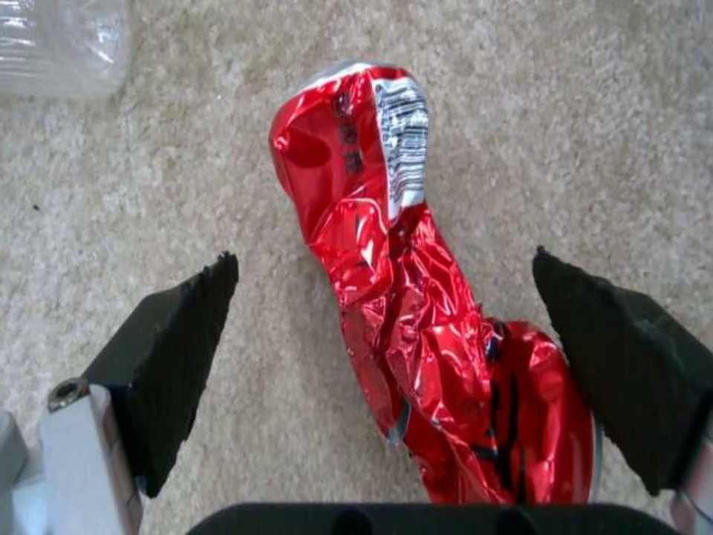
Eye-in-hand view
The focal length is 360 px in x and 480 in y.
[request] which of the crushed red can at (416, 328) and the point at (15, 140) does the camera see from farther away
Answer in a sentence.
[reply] Of the crushed red can at (416, 328) and the point at (15, 140), the more remote from the camera is the point at (15, 140).
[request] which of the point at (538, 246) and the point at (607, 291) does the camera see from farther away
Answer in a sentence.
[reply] Of the point at (538, 246) and the point at (607, 291), the more remote from the camera is the point at (538, 246).
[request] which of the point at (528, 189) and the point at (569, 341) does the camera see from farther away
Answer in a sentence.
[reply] Of the point at (528, 189) and the point at (569, 341), the more remote from the camera is the point at (528, 189).
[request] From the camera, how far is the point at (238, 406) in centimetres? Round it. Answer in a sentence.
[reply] The camera sees the point at (238, 406) at a depth of 15 cm.
